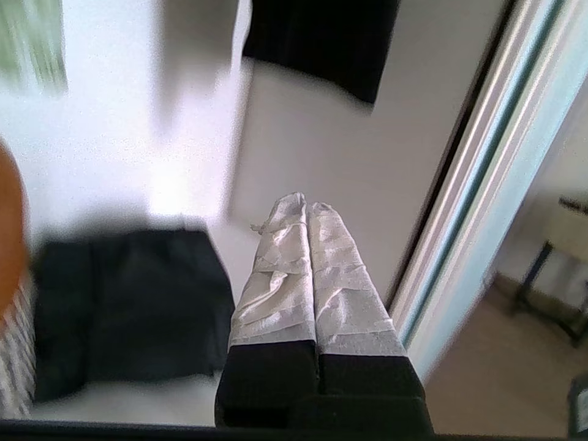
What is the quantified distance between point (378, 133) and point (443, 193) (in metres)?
0.171

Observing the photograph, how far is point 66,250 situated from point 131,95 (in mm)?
307

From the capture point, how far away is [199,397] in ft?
1.880

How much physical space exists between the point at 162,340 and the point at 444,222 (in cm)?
56.3

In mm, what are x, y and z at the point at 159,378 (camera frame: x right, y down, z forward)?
(-177, 210, 514)

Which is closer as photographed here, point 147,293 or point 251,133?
point 147,293

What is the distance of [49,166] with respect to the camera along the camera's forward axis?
685mm

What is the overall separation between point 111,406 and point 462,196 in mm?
696

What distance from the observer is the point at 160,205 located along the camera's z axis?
88.2cm

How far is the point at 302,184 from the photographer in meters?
0.924

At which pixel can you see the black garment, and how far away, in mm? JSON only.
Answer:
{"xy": [135, 306], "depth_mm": 581}

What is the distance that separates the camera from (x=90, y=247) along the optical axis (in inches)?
27.35

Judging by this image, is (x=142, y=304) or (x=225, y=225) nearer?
(x=142, y=304)

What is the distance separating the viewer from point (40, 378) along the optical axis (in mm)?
477

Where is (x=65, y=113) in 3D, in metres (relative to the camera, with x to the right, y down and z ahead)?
(-0.396, -0.187, 0.667)

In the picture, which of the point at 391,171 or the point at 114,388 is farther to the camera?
the point at 391,171

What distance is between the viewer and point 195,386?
1.926ft

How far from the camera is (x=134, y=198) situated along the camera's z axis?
2.727 feet
